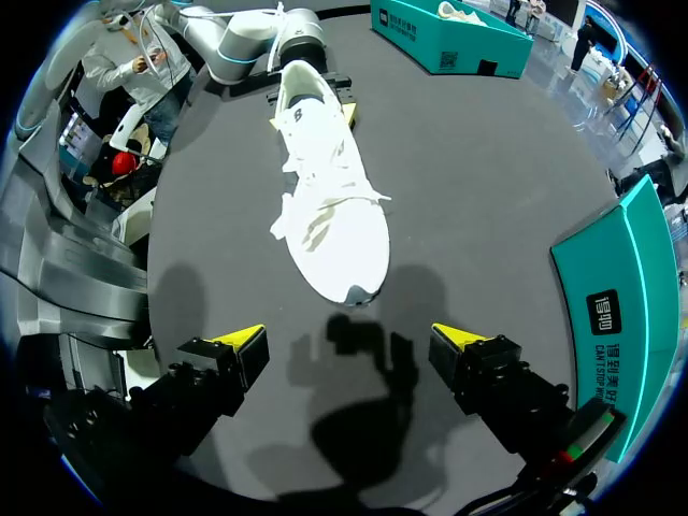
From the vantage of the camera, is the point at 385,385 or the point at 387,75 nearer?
the point at 385,385

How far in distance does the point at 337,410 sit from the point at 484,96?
56.9 centimetres

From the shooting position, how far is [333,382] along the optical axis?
212 mm

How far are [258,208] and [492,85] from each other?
539 mm

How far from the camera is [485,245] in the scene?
0.781ft

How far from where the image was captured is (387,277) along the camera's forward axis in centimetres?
24.1

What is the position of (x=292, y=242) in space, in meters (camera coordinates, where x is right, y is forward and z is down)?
(-0.053, 0.211, -0.005)

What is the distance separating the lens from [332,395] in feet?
0.68

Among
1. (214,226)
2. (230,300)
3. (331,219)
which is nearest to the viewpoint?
(331,219)

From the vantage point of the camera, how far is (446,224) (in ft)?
0.83

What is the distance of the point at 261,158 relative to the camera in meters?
0.31

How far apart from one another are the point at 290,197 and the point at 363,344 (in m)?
0.17

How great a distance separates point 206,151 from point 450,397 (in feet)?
1.76

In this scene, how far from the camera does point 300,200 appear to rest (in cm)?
19.9

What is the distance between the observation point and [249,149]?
325 millimetres

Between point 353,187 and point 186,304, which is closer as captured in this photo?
point 353,187

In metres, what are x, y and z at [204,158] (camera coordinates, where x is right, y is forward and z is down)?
(-0.268, 0.338, -0.165)

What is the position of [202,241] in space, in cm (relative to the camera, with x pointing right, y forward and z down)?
(-21.3, 28.2, -0.9)

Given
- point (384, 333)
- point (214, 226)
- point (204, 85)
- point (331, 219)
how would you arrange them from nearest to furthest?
point (331, 219)
point (384, 333)
point (214, 226)
point (204, 85)

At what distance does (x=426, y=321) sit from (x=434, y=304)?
21mm

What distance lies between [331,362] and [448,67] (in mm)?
556

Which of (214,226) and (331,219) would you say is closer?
(331,219)

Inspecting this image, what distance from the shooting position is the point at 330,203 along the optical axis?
188mm
